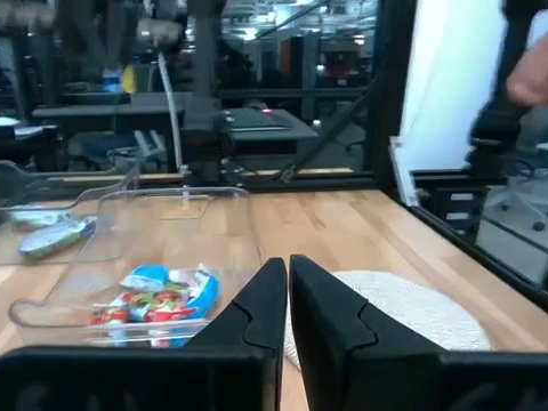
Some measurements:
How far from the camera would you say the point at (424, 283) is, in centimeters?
45.4 cm
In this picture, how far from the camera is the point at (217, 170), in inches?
28.8 in
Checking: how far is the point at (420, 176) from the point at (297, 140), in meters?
0.376 m
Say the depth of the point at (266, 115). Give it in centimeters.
128.3 cm
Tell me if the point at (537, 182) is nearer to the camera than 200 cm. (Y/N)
N
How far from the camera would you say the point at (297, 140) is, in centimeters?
109.0 cm
